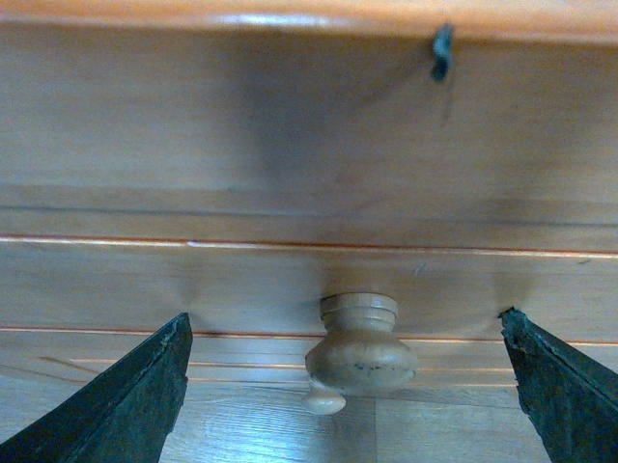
does point <13, 258> sit further than 30 millimeters away from the lens
Reply YES or NO.
YES
Has point <440, 255> got more than 100 millimeters of space between it and the camera? Reply YES or NO.
NO
How far is point <397, 364> from me, looking through this camera (mm)?
The depth is 81 millimeters.
Quick check: how far is point <25, 16> from point <397, 364> (mm)?
approx 80 millimeters
Farther one, point <555, 408> or point <45, 136>?
Farther: point <555, 408>
Find the depth of point <538, 258>. Use mm.
Approximately 70 millimeters.
What's the camera depth reading for point <25, 16> (mm)?
About 37 millimeters.
